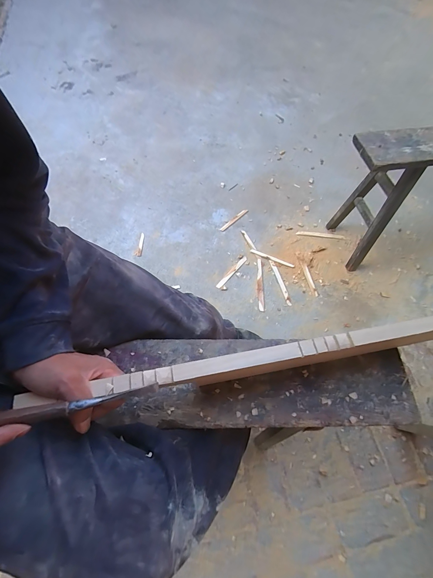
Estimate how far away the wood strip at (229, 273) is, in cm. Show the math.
Opposite edges: (246, 257), (217, 288)
True size ≈ 18.9 cm
Size in the image = √((246 − 217)² + (288 − 257)²) = 42 px
Focal length ≈ 260 px
Depth = focal length × true size / size in the image = 260 × 18.9 / 42 = 117.0 cm
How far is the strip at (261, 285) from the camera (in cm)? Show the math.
Opposite edges: (258, 258), (261, 312)
True size ≈ 23.7 cm
Size in the image = √((261 − 258)² + (312 − 258)²) = 54 px
Depth = focal length × true size / size in the image = 260 × 23.7 / 54 = 114.1 cm
